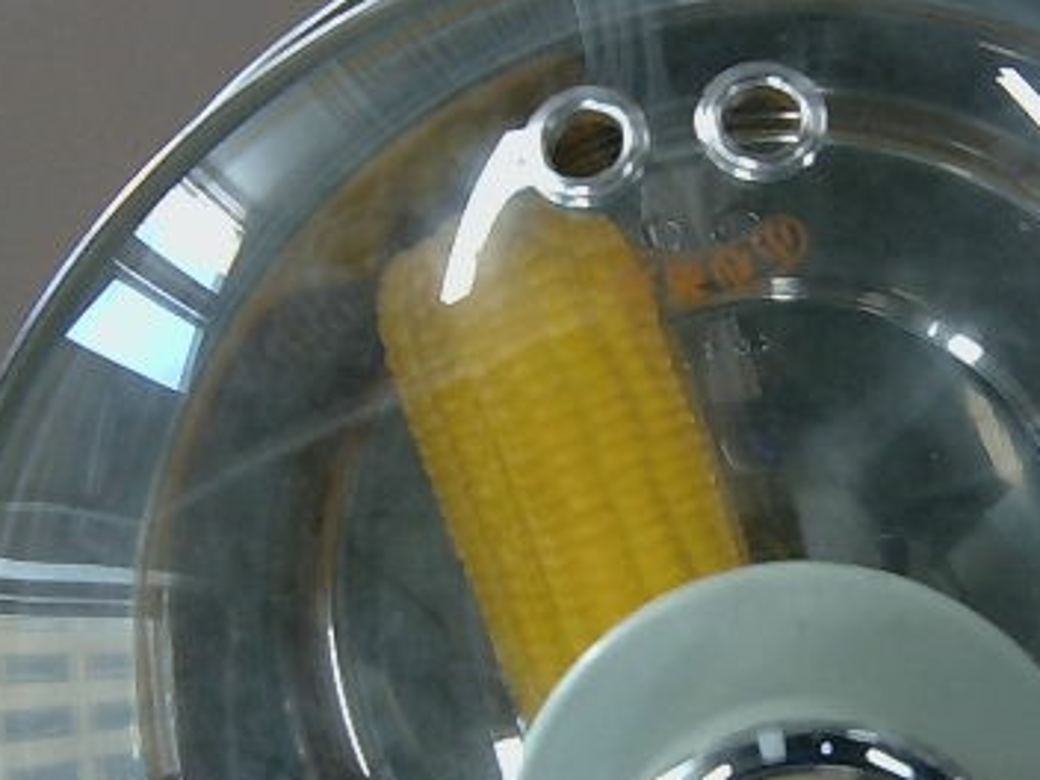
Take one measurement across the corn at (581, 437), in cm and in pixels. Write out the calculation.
True span: about 4.5 cm
Endpoints: (436, 494), (689, 396)
Apparent span = sqrt((689 - 436)^2 + (494 - 396)^2) = 271 px
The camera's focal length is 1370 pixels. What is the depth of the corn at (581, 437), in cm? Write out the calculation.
Depth = focal length * true span / apparent span = 1370 * 4.5 / 271 = 22.7 cm
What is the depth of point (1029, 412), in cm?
23.4
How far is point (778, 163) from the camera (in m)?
0.213
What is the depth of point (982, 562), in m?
0.275
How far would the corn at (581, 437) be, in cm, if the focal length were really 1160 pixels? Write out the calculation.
Depth = focal length * true span / apparent span = 1160 * 4.5 / 271 = 19.3 cm
